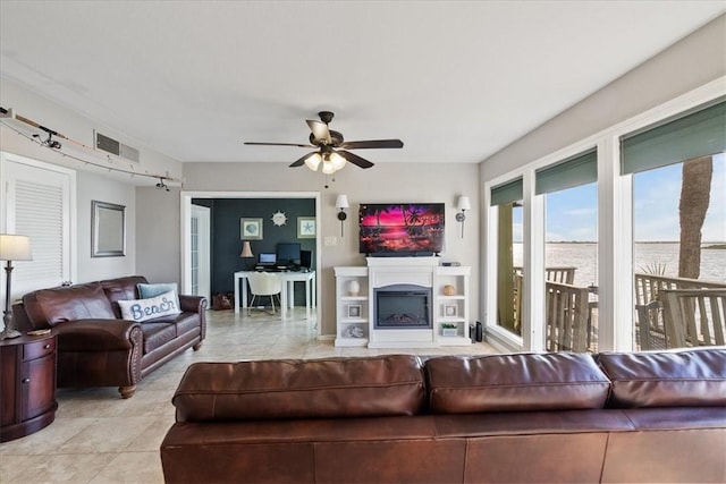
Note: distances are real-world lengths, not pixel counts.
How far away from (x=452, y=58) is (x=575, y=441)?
2.08m

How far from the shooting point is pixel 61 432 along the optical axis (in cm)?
245

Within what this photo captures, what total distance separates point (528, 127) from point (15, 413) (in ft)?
15.3

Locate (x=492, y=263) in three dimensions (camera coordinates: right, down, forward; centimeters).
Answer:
(176, 29, 481)

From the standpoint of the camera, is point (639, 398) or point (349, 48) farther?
point (349, 48)

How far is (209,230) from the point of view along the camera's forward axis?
7070mm

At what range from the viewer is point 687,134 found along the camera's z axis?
200cm

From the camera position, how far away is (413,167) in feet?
16.2

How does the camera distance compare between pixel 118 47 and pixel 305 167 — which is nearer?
pixel 118 47

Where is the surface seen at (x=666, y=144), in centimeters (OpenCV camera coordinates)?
(182, -59, 213)

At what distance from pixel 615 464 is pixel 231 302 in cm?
687

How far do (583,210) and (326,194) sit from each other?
3.09 meters

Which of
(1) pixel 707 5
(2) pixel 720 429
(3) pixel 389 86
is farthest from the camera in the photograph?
(3) pixel 389 86

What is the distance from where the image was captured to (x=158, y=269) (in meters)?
4.88

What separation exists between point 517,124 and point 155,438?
3.91 metres

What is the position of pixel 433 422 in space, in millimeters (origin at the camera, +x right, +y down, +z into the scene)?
(203, 516, 1015)

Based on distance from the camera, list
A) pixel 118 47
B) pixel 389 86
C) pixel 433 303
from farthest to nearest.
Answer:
1. pixel 433 303
2. pixel 389 86
3. pixel 118 47

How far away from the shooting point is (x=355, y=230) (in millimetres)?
4934

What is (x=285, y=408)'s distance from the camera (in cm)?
104

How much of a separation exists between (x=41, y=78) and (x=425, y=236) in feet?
13.2

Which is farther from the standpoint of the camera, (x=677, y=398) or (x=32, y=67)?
(x=32, y=67)

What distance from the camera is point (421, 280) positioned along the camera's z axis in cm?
462

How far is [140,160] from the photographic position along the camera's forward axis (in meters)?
4.05
